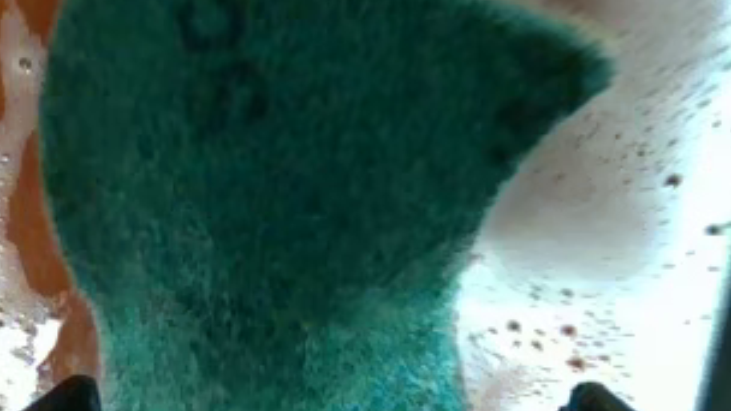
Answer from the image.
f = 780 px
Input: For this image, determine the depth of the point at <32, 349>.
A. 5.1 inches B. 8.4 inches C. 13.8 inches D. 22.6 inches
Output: A
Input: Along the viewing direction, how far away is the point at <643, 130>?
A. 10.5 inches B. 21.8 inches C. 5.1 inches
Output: C
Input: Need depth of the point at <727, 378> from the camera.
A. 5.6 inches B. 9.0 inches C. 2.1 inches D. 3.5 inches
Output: A
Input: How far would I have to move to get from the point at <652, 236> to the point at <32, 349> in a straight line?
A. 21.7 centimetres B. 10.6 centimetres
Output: B
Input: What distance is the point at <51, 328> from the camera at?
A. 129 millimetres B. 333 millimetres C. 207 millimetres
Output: A
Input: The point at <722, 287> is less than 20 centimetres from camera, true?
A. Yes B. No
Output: A
